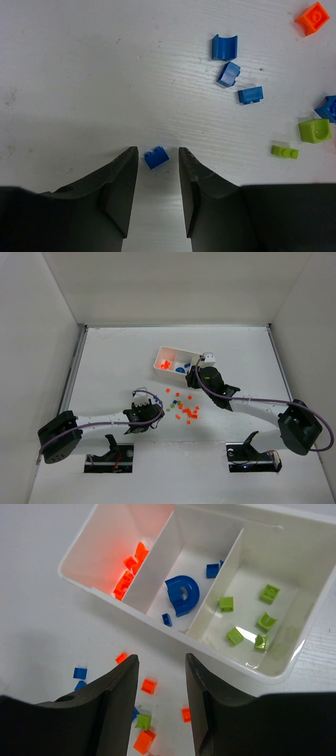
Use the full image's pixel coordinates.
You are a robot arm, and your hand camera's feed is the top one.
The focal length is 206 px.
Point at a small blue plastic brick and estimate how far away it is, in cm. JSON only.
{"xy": [156, 157], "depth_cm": 14.8}
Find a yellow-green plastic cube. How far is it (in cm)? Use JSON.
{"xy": [315, 130], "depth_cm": 15.9}
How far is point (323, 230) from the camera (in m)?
0.030
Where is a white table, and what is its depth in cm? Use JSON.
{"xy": [78, 63], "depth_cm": 14.3}
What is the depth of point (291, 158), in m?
0.169
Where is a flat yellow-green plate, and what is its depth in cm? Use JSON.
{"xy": [284, 152], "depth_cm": 15.8}
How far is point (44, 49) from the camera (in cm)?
13.9
